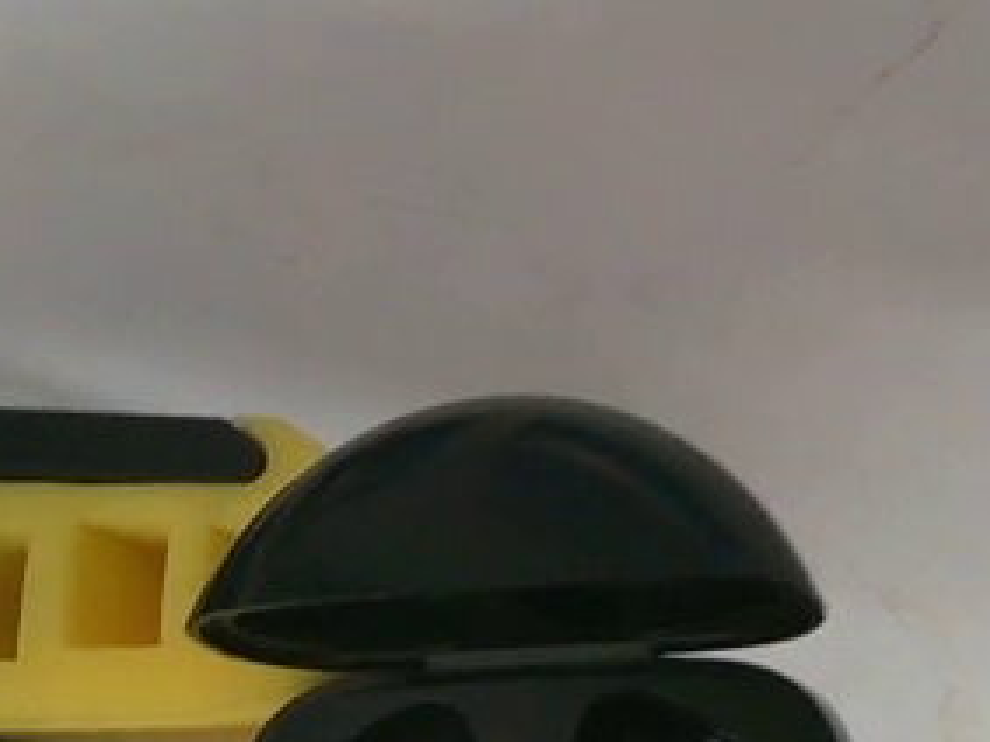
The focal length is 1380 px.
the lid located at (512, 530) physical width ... 2cm
